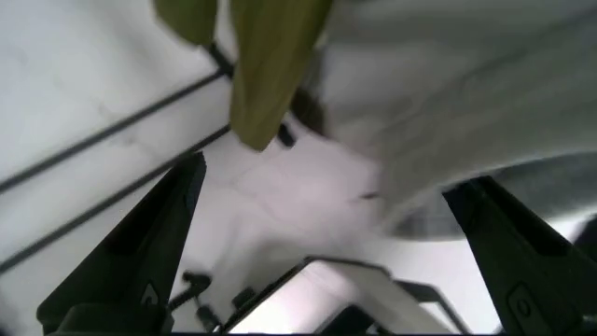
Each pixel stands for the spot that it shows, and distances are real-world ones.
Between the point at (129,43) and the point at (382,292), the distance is 85 cm.
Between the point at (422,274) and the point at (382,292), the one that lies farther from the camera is the point at (422,274).
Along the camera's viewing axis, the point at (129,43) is 80 cm out.
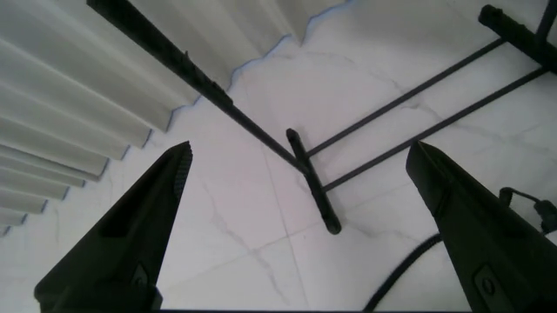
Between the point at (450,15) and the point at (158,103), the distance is 125 cm.
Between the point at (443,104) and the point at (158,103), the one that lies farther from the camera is the point at (158,103).
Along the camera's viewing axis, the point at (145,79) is 124 cm out.
